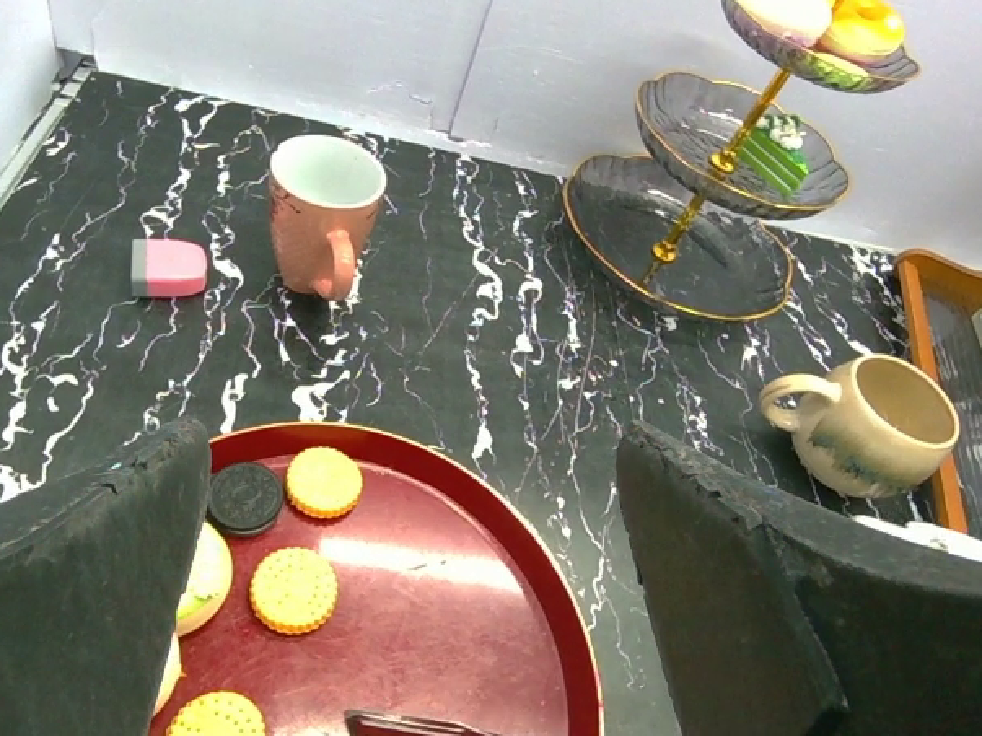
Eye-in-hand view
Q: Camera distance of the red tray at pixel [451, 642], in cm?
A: Around 40.6 cm
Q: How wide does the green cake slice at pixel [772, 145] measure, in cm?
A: Around 6.0 cm
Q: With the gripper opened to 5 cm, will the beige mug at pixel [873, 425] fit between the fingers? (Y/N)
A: N
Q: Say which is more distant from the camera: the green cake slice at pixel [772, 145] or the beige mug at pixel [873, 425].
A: The green cake slice
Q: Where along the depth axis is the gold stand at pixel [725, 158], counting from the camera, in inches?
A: Around 24.1 in
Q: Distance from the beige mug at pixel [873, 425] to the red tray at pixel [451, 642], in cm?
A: Around 33.7 cm
